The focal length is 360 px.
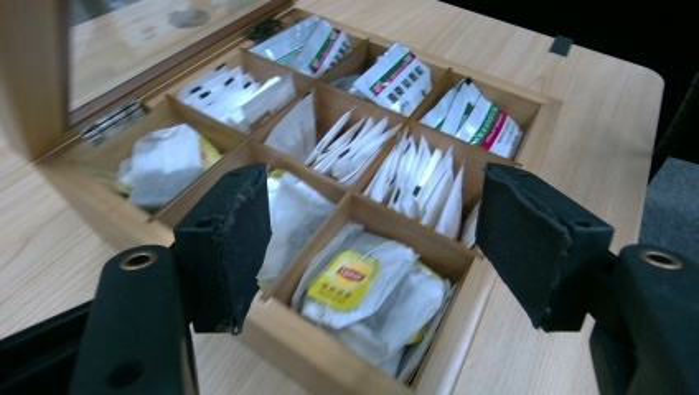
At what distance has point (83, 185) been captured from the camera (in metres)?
0.18

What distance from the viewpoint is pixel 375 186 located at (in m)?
0.19

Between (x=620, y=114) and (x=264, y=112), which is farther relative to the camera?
(x=620, y=114)

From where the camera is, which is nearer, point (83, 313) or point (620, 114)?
point (83, 313)

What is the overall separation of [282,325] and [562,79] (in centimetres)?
40.6

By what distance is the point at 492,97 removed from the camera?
0.838 feet

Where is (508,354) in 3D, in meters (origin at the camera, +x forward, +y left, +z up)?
(0.210, -0.094, -0.093)

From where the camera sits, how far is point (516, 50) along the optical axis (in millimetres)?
426

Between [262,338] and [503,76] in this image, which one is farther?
[503,76]

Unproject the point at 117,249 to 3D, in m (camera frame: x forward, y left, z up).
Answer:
(0.230, 0.150, -0.033)

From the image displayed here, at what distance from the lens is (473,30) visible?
452 millimetres

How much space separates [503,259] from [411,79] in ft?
0.64

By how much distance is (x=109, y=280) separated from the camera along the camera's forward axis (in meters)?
0.06

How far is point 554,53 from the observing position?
0.43 meters

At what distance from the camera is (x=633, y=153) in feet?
1.06

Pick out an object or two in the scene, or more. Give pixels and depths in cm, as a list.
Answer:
- yellow-tagged tea bag (351, 280): 16.7 cm

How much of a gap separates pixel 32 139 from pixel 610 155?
0.42 meters

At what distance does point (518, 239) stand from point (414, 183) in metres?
0.12
